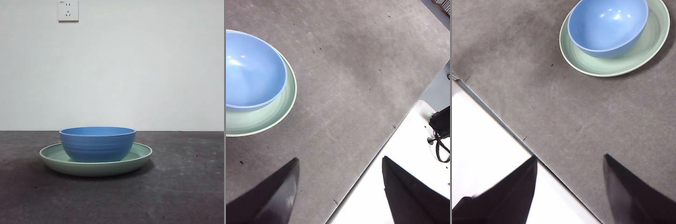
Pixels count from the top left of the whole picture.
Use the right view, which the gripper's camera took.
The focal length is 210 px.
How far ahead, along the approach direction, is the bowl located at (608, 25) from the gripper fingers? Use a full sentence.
Only counting the approach direction, the bowl located at (608, 25) is forward of the fingertip plane by 340 millimetres.
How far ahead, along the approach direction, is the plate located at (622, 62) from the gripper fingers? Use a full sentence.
Only counting the approach direction, the plate located at (622, 62) is forward of the fingertip plane by 284 millimetres.
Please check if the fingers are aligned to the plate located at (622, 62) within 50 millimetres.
No.
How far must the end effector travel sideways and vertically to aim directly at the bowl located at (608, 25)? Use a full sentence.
In the wrist camera view, aligning the jaws with the bowl located at (608, 25) takes a move of 76 millimetres to the right and 79 millimetres up.
